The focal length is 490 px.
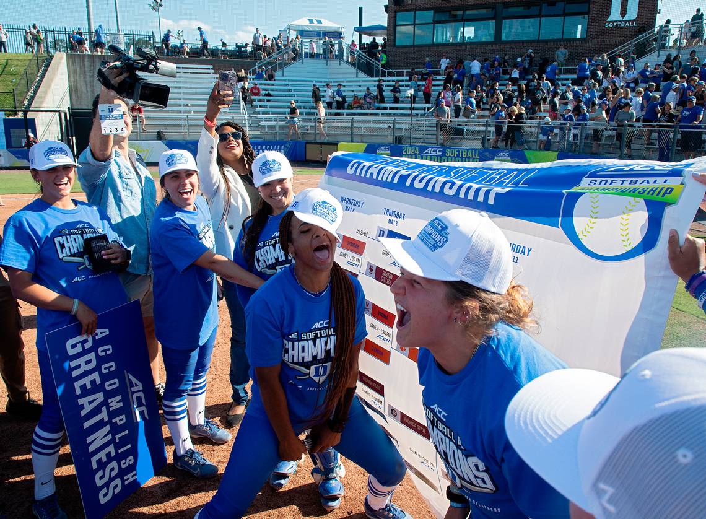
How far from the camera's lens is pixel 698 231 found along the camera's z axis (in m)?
9.23

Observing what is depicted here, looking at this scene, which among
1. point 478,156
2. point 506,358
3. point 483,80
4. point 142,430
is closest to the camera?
point 506,358

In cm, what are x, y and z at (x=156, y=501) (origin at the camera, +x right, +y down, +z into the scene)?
(-126, 155, 313)

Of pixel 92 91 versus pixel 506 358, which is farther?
pixel 92 91

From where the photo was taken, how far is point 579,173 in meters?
2.29

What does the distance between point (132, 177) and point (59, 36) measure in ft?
112

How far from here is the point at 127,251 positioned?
3238mm

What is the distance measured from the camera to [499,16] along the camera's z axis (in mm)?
29531

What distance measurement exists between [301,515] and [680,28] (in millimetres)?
29554

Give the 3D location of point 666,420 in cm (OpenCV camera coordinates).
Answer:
(48, 25, 75)

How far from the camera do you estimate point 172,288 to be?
3230 mm

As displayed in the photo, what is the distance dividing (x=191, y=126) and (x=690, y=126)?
20.4 m

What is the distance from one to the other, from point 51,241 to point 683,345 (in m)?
5.44

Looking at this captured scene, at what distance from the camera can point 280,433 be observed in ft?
8.11

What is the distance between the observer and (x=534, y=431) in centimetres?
106

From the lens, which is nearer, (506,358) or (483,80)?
(506,358)

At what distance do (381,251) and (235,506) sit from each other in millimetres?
1678

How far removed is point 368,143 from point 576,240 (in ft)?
66.6

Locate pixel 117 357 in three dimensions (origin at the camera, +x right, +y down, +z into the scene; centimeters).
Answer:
(-149, 62, 311)

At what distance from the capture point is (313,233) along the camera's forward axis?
8.20ft

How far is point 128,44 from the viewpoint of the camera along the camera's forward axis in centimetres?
3222

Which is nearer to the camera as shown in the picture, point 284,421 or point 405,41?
point 284,421

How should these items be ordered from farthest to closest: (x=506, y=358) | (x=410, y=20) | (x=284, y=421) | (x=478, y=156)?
(x=410, y=20), (x=478, y=156), (x=284, y=421), (x=506, y=358)
